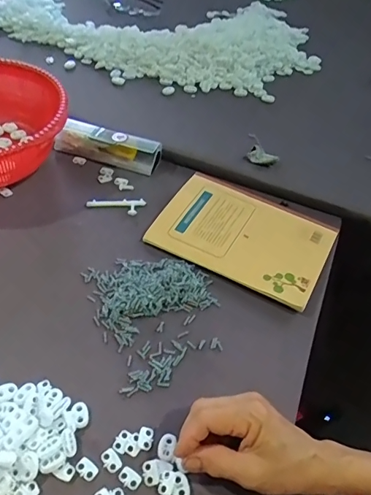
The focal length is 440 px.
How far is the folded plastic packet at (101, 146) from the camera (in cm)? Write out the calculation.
Edge pixels: (59, 132), (159, 160)
True span ≈ 15.0 cm
Span in the image = √((159 − 59)² + (160 − 132)²) = 104 px
Depth = focal length × true span / span in the image = 440 × 15.0 / 104 = 63.5 cm
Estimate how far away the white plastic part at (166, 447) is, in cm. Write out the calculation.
Edge pixels: (168, 433), (164, 461)
True span ≈ 2.4 cm
Span in the image = √((168 − 164)² + (461 − 433)²) = 28 px
Depth = focal length × true span / span in the image = 440 × 2.4 / 28 = 37.7 cm
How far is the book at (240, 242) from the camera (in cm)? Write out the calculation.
Edge pixels: (168, 203), (321, 272)
True span ≈ 20.9 cm
Span in the image = √((321 − 168)² + (272 − 203)²) = 168 px
Depth = focal length × true span / span in the image = 440 × 20.9 / 168 = 54.7 cm
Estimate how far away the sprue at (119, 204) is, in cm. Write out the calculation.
Edge pixels: (85, 205), (146, 203)
True span ≈ 8.0 cm
Span in the image = √((146 − 85)² + (205 − 203)²) = 61 px
Depth = focal length × true span / span in the image = 440 × 8.0 / 61 = 57.7 cm
